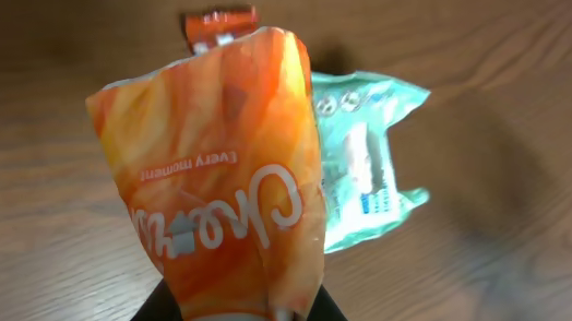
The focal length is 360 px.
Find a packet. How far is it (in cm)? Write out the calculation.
Position in the image: (205, 125)
Opposite edges: (139, 235), (320, 168)
Size in pixels = sqrt((320 - 139)^2 + (235 - 168)^2) = 193 px
Physical size ≈ 3.9 cm
Depth = focal length * physical size / size in pixels = 360 * 3.9 / 193 = 7.3 cm
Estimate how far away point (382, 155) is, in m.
0.22
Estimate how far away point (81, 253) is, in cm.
19.4
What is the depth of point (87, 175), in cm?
19.6
